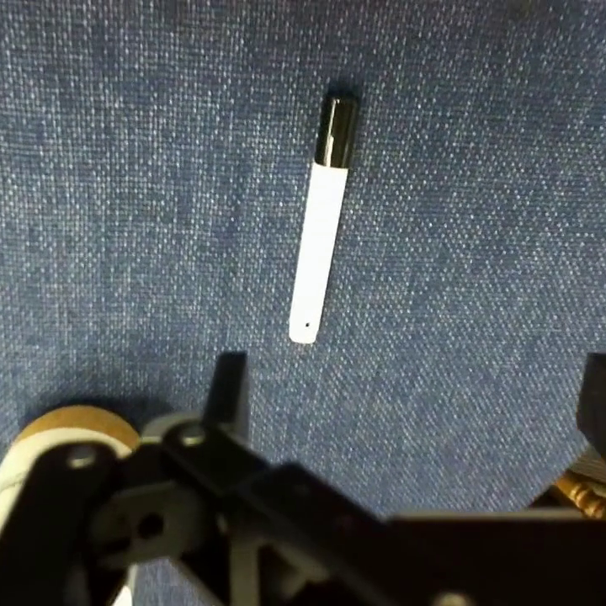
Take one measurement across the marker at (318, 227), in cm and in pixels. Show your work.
Real span: about 14.2 cm
Edges: (298, 343), (343, 95)
Apparent span = sqrt((343 - 298)^2 + (343 - 95)^2) = 252 px
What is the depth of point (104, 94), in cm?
29.6
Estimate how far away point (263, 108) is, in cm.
30.6
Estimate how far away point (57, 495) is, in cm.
9.8
